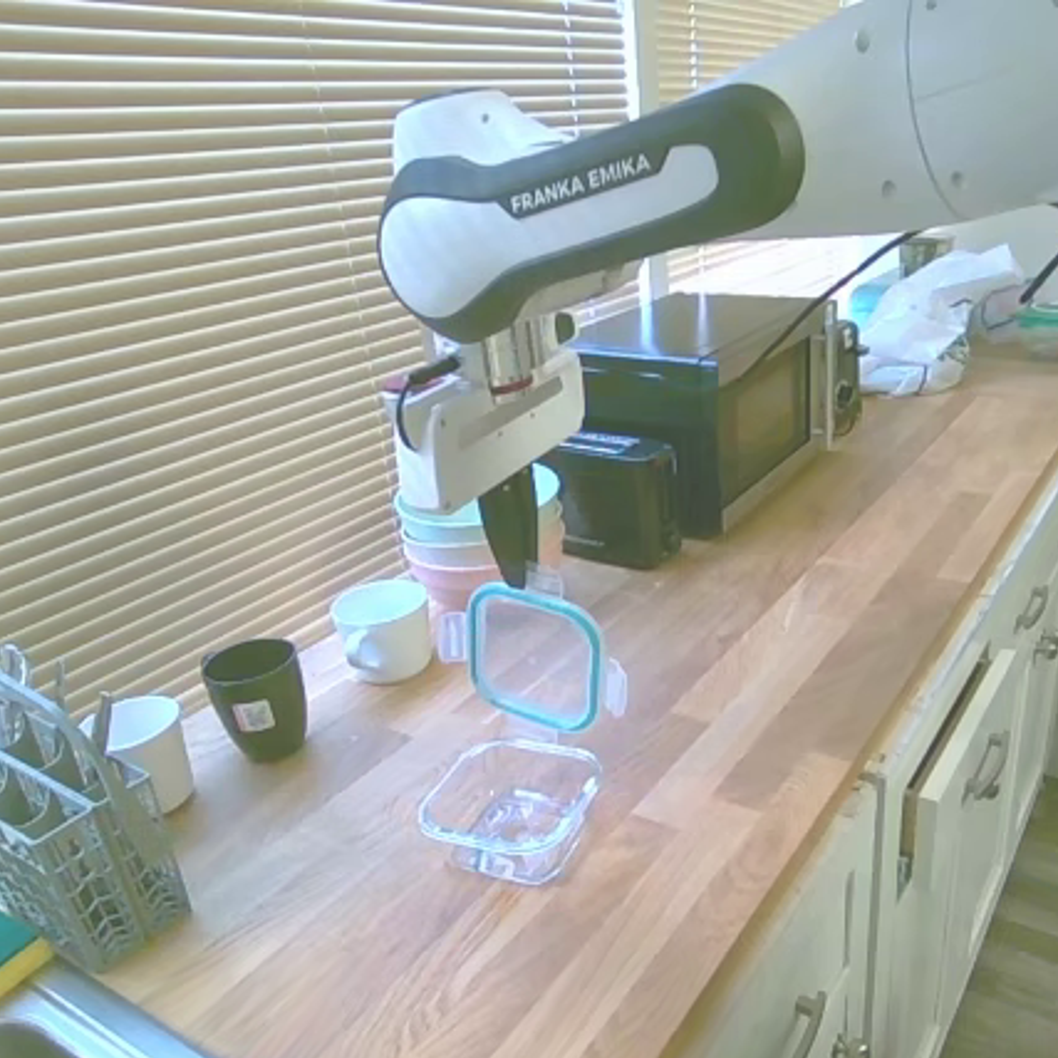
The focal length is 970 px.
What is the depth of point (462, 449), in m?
0.67
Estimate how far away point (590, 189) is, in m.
0.47
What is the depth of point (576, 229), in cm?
47.9
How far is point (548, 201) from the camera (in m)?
0.48
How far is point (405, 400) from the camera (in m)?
0.63
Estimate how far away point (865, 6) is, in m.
0.43
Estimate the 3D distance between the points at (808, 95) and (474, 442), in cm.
33.7
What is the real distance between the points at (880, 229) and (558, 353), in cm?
32.4
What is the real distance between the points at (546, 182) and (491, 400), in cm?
23.1
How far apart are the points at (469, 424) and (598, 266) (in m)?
0.22
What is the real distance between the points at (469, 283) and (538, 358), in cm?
17.1
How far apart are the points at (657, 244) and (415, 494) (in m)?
0.27
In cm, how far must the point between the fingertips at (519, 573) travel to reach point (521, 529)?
4.5
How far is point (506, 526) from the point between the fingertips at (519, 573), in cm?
5.4
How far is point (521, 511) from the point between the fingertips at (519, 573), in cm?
5.6
